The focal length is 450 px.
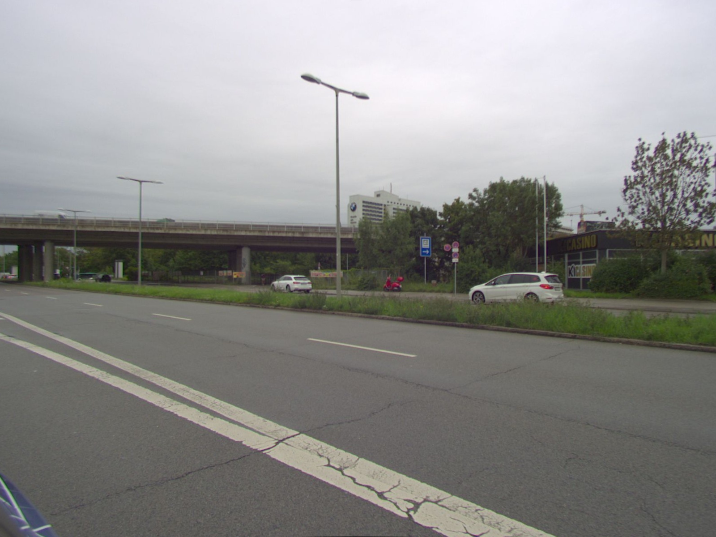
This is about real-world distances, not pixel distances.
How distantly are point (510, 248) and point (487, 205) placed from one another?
4712mm

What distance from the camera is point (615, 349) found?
27.4 feet

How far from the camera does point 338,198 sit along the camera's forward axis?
17.1m

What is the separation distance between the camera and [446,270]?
4510 cm

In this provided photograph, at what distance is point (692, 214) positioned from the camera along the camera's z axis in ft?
73.9

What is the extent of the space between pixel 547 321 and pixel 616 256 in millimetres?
23843

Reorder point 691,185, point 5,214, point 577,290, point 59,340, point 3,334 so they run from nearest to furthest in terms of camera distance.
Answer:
1. point 59,340
2. point 3,334
3. point 577,290
4. point 691,185
5. point 5,214

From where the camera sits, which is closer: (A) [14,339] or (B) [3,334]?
(A) [14,339]

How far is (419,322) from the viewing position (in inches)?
478

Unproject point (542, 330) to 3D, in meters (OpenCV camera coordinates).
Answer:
(4.11, 1.32, 9.92)

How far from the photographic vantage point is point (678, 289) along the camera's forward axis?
22.4m

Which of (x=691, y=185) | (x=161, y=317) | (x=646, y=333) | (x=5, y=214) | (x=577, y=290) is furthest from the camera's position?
(x=5, y=214)

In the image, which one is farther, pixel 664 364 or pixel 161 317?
pixel 161 317

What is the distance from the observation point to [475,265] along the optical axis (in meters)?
31.1

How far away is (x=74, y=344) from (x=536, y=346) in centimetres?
944

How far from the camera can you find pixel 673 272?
2502 centimetres

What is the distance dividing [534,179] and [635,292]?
47.3ft

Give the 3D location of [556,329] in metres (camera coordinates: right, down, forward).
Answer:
(4.33, 1.29, 9.75)

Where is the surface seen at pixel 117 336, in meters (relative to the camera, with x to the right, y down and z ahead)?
(-5.59, 1.55, 10.43)

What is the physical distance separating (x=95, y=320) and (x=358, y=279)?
1196 inches

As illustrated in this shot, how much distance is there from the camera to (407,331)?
10793mm

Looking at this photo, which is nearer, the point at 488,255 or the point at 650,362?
the point at 650,362

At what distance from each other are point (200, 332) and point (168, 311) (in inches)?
253
